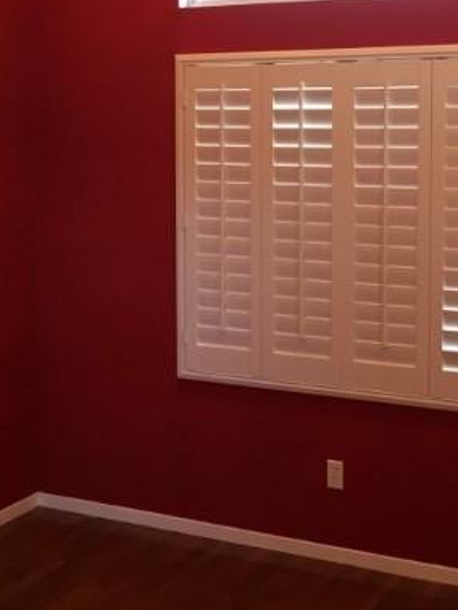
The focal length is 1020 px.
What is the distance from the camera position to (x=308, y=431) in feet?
12.2

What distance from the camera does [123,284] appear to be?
4028mm

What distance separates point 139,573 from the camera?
368 cm

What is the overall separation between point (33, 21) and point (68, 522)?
200 centimetres

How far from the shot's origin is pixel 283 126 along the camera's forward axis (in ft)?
11.8

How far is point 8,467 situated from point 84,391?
16.5 inches

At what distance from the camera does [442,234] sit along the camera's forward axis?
3359mm

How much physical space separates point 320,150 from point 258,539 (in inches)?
57.5

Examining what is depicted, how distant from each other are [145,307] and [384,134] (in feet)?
3.88

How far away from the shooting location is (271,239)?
12.1 feet

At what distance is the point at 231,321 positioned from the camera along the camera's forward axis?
3.79 metres

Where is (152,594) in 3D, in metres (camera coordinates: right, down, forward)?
(-0.25, 0.96, 3.52)

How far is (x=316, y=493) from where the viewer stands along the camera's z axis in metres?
3.74

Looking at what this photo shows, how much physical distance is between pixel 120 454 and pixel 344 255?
1271mm

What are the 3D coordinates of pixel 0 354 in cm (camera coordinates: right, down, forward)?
(-89, 19, 406)

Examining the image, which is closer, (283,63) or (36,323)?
(283,63)

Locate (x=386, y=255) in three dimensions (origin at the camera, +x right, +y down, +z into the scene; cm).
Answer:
(54, -17, 346)

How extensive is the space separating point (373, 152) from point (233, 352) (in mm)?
916

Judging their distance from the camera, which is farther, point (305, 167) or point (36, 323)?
point (36, 323)

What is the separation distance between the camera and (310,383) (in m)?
3.67
